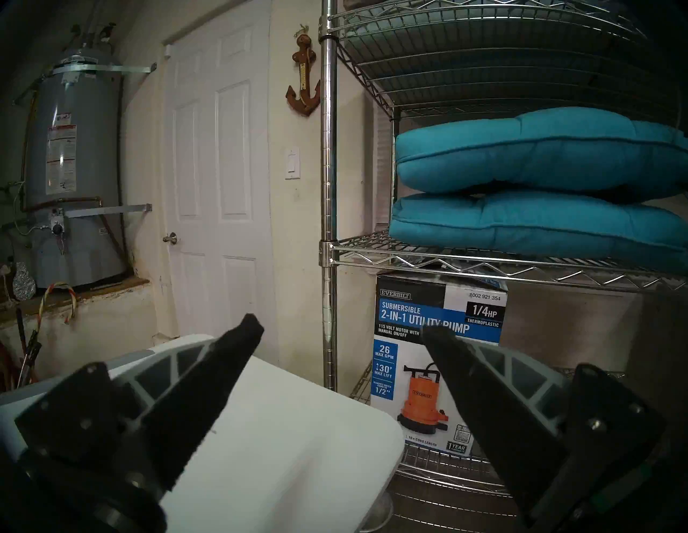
Measured from the camera, the point at (422, 120) sits behind the pump box located at (418, 355) by 0.338 meters.
Given the point at (133, 196) and the point at (276, 147), the farther one from the lens is the point at (133, 196).
The image puts the point at (228, 161) at a depth of 1.167 meters.
The point at (399, 121) is at a depth of 0.739 meters.
The point at (355, 493) is at a depth of 0.213 meters.
